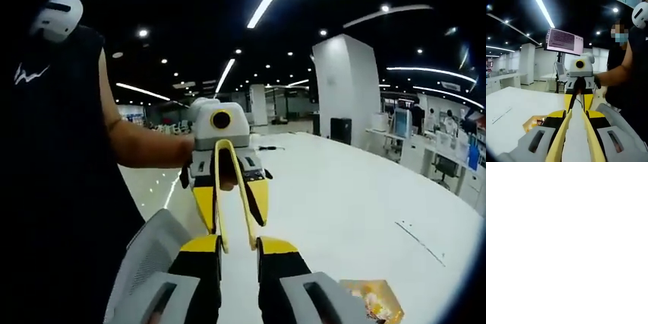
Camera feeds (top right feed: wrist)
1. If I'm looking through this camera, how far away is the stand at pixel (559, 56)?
101.4 cm.
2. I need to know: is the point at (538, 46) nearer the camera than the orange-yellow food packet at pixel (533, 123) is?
No.
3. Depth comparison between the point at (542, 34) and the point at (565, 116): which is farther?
The point at (542, 34).
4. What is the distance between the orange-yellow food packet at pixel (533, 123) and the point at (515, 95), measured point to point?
57.1 cm.
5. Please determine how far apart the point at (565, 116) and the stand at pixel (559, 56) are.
101.5 cm.
